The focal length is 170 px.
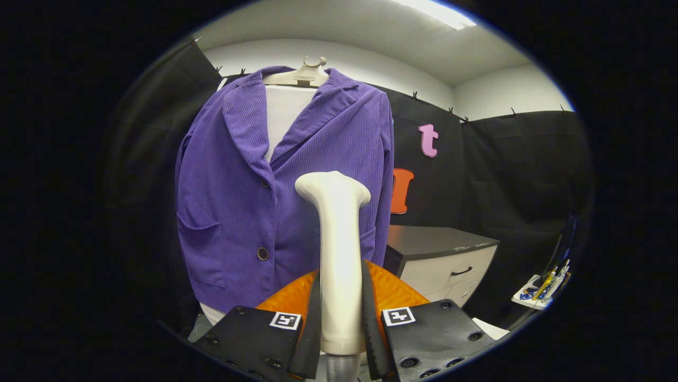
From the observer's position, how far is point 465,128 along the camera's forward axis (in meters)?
1.206

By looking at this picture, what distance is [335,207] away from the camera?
14.7 centimetres

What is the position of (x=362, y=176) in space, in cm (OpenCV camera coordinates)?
(3.0, -4.1, 29.3)

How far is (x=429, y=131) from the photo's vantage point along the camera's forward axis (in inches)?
43.03

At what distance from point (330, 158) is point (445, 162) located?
1.161 meters

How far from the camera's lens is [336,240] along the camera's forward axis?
0.125m

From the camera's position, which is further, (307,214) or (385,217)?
(385,217)

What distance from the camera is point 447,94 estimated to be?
5.449ft

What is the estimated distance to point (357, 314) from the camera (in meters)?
0.080

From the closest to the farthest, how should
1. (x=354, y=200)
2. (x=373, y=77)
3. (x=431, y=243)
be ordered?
1. (x=354, y=200)
2. (x=431, y=243)
3. (x=373, y=77)

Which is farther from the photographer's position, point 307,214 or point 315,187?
point 307,214

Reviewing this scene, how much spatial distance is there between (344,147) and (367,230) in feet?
0.545

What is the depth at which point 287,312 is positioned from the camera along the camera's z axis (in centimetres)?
6.8

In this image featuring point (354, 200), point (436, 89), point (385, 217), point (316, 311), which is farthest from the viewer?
point (436, 89)

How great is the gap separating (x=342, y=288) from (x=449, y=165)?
1.343 m

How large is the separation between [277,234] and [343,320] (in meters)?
0.194

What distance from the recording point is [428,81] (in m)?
1.572

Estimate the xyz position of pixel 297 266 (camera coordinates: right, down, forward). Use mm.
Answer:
(-73, 125, 248)

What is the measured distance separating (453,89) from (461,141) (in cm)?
157.9

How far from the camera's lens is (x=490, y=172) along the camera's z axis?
0.976 metres

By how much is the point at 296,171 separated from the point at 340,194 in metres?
0.135

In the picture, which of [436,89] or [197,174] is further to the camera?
[436,89]

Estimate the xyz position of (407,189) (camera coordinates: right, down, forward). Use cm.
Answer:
(40.1, -5.9, 105.8)
